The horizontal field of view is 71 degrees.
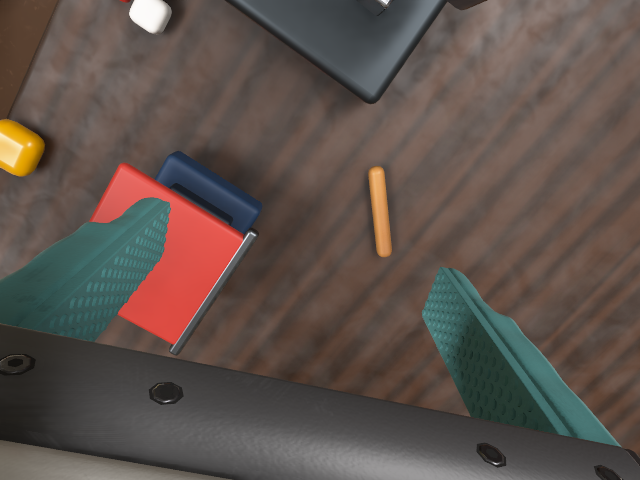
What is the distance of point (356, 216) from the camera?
531 mm

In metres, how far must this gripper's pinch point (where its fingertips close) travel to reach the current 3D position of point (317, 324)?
0.408

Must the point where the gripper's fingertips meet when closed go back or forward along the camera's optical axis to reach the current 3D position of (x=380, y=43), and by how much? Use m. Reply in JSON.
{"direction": "forward", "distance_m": 0.227}

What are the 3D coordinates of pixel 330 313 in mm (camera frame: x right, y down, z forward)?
(13, 94, 575)

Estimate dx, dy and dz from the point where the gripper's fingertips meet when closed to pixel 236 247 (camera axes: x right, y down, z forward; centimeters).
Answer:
(-7.0, -0.2, 23.3)

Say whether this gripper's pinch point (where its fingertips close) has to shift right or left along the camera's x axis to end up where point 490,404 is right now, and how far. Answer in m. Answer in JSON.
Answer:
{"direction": "right", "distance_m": 0.055}

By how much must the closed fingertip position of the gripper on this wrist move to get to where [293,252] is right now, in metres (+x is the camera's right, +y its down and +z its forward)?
(-0.025, 0.006, 0.361)

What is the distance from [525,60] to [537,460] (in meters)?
0.495

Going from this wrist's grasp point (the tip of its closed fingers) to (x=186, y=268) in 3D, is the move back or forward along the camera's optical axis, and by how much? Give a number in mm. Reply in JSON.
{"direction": "forward", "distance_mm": 239}

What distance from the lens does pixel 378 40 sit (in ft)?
1.349

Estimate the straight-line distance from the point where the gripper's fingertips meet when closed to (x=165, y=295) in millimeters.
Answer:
290

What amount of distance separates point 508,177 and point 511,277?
0.420ft

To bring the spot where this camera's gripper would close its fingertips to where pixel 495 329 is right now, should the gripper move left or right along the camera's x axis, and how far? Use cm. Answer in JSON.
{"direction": "right", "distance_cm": 6.2}

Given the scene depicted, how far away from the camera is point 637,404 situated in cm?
63.1

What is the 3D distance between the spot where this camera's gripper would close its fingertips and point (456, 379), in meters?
0.073

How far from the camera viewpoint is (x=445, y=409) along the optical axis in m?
0.630

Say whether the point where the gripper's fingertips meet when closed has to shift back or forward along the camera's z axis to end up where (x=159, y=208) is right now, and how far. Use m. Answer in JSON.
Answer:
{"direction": "back", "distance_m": 0.020}

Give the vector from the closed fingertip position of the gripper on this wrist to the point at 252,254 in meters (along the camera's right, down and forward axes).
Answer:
(-0.075, 0.009, 0.361)

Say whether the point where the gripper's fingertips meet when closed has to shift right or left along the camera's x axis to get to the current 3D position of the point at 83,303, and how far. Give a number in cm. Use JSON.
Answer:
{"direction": "left", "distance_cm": 4.9}

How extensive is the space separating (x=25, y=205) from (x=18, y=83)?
0.778 ft
